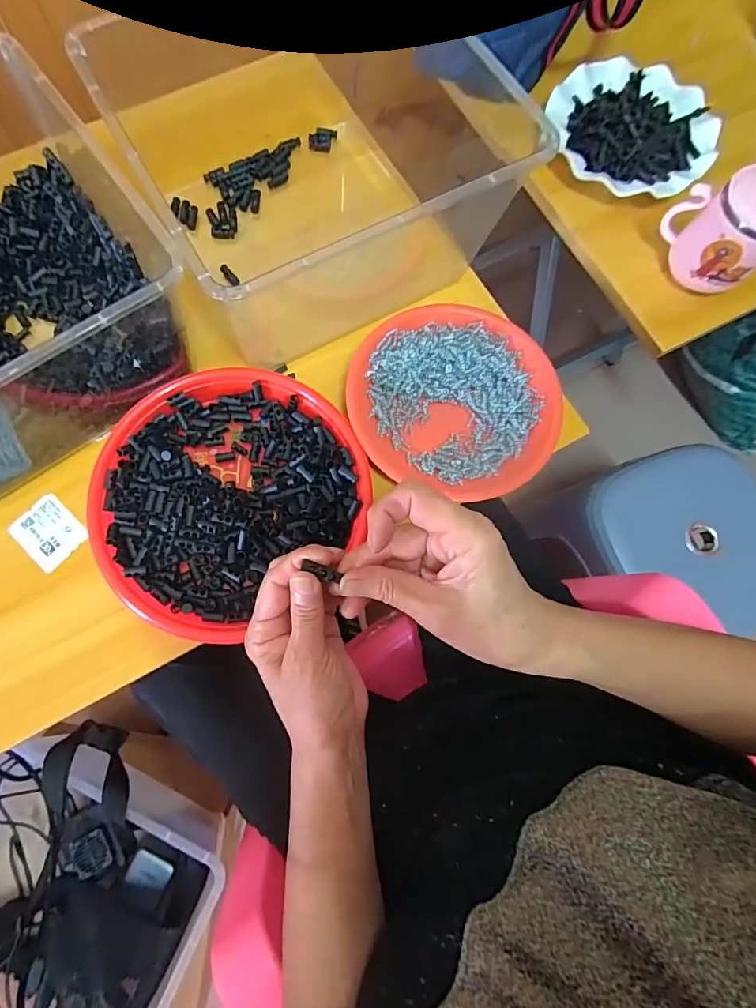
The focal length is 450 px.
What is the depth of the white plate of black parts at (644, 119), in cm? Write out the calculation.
Edges: (547, 118), (721, 118)
True size ~ 19.3 cm
Apparent size = 721 - 547 = 174 px
Depth = focal length * true size / apparent size = 450 * 19.3 / 174 = 49.9 cm
